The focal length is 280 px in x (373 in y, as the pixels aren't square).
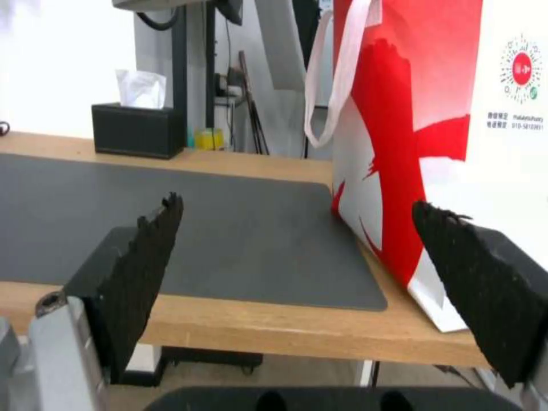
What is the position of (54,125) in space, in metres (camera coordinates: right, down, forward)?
(-0.703, -0.196, 0.869)

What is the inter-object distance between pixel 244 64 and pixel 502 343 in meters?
2.815

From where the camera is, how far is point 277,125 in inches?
118.19

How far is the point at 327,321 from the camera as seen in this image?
285mm

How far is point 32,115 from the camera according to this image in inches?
33.96

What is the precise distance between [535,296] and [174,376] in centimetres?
136.8

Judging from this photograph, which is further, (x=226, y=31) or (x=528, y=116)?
(x=226, y=31)

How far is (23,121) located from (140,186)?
0.642m

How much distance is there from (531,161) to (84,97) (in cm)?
104.9

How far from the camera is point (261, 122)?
9.818ft

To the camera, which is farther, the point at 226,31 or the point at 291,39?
the point at 226,31

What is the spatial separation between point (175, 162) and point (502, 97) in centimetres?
66.6

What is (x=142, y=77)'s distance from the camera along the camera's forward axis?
29.16 inches

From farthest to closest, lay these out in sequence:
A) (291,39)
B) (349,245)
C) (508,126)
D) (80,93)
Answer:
(291,39) > (80,93) > (349,245) > (508,126)

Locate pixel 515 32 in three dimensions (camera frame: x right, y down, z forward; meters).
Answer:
(0.215, -0.117, 0.245)

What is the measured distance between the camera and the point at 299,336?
272 mm

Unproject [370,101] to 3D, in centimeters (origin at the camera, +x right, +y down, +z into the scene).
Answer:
(10.7, -8.9, 30.9)

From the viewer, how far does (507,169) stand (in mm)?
257

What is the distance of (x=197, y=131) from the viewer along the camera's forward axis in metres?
1.114

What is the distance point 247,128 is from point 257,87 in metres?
0.373

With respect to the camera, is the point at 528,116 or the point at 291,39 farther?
the point at 291,39

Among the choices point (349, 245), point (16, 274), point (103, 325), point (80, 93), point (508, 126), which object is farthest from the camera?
point (80, 93)

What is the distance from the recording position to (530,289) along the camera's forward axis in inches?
2.86
